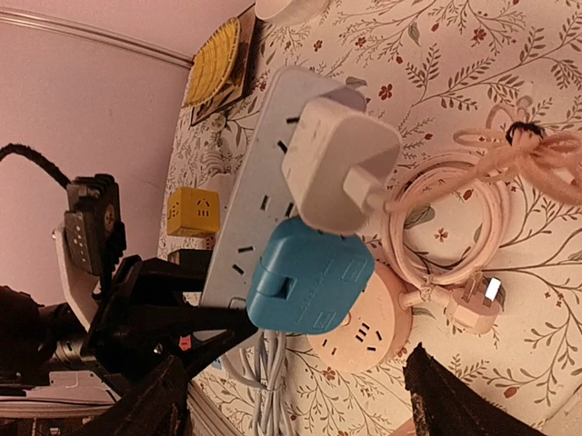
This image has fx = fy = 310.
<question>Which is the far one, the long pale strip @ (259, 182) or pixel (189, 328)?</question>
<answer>Pixel (189, 328)</answer>
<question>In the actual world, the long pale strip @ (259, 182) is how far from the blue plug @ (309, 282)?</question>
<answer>Roughly 5.5 centimetres</answer>
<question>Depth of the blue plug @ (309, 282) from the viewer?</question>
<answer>Roughly 15.3 centimetres</answer>
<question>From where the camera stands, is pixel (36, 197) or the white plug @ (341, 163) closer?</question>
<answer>The white plug @ (341, 163)</answer>
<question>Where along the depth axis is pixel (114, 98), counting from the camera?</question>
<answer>Roughly 67.0 centimetres</answer>
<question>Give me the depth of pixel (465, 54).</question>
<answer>Roughly 21.3 centimetres</answer>
